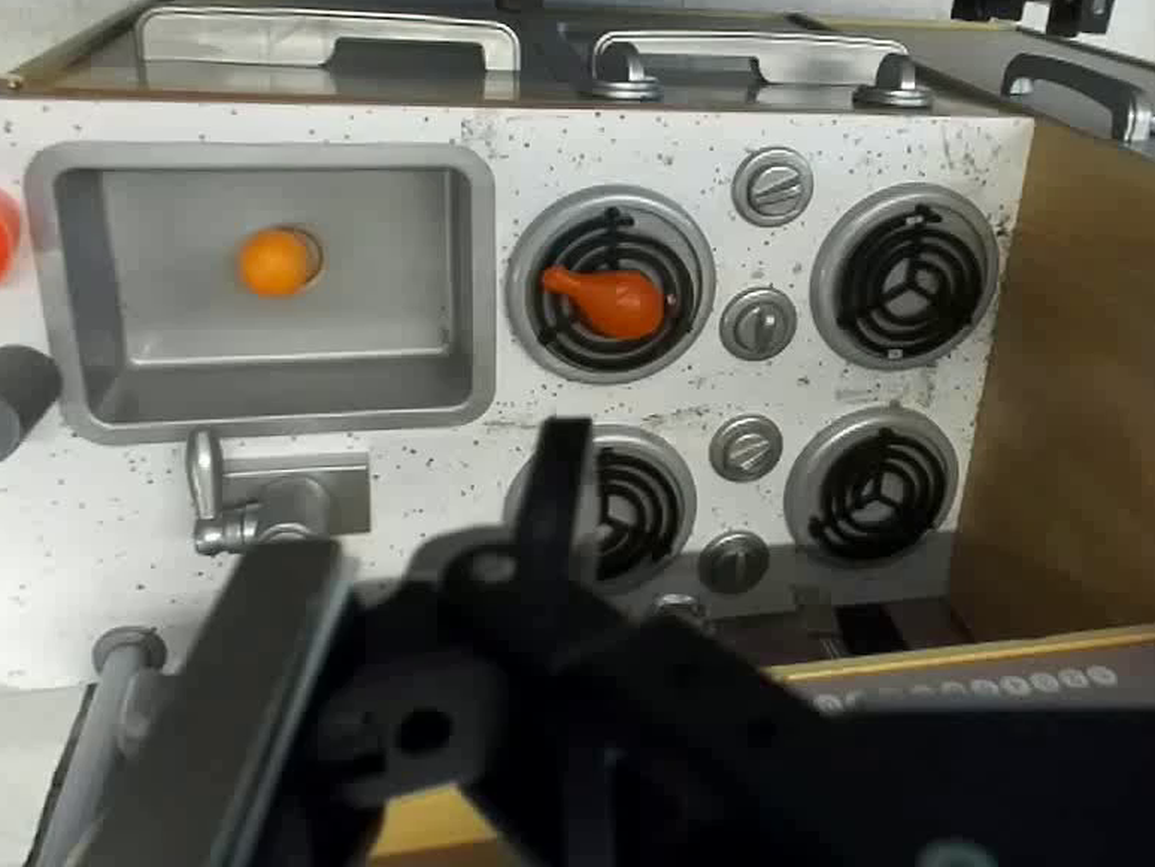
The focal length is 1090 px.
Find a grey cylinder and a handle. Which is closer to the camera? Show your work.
Grey cylinder: pixel (5, 391), depth ≈ 57.1 cm
Handle: pixel (184, 33), depth ≈ 70.5 cm
Depths: 57.1 < 70.5
Closer to the camera: grey cylinder
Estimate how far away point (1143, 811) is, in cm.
8.3
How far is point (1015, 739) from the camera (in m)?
0.09
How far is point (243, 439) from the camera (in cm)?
65.5
